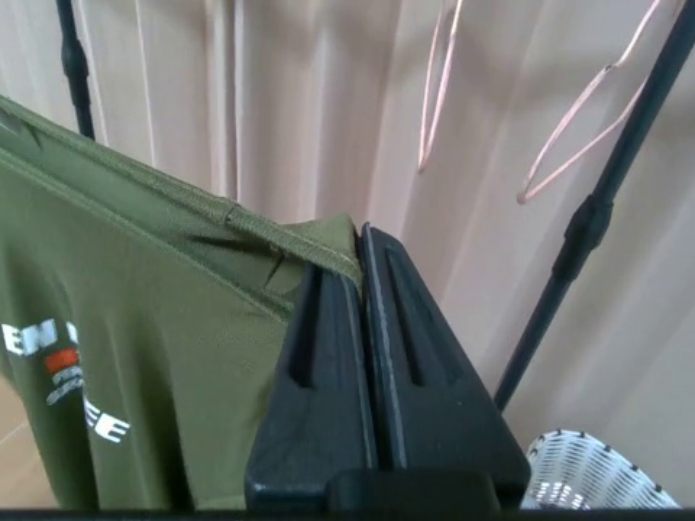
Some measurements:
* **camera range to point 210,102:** 89.2 centimetres.
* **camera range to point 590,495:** 74.0 centimetres.
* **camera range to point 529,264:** 87.6 centimetres.
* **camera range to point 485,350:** 102.4 centimetres.
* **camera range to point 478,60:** 70.7 centimetres.
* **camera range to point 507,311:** 95.1 centimetres.
